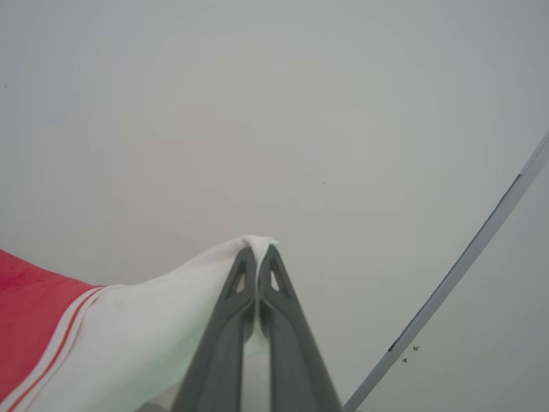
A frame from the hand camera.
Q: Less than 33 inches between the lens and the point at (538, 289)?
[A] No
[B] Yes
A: B
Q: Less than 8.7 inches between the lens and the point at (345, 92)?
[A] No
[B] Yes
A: A
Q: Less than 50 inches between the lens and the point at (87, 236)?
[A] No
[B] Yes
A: B
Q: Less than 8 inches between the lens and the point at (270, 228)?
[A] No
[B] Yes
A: A
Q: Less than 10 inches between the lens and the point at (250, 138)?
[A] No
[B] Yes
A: A
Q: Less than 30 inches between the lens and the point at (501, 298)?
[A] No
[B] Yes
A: B
